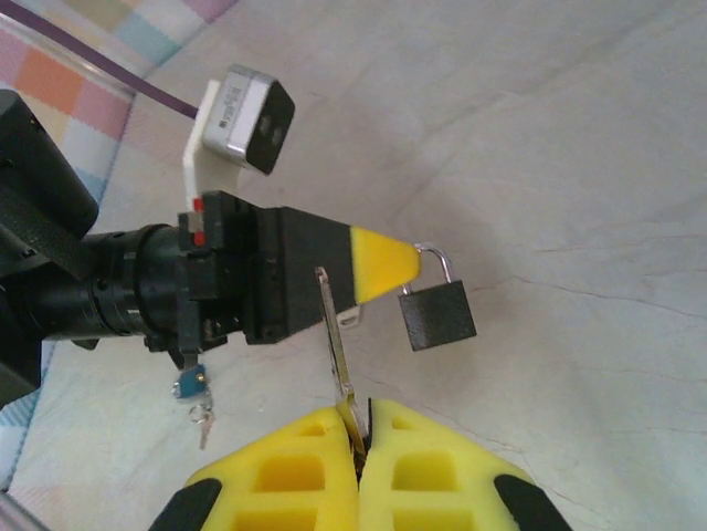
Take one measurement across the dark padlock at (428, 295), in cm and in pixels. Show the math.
True size: about 3.0 cm
Opposite edges: (400, 303), (462, 286)
Size in pixels = sqrt((462 - 400)^2 + (303 - 286)^2) = 64 px
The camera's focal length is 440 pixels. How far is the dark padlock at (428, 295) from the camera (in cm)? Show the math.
Distance = focal length * true size / size in pixels = 440 * 3.0 / 64 = 20.6 cm
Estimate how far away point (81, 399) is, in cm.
54.0
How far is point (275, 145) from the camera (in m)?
0.230
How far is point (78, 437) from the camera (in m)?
0.511
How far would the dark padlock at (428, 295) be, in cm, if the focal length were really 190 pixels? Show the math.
Distance = focal length * true size / size in pixels = 190 * 3.0 / 64 = 8.9 cm
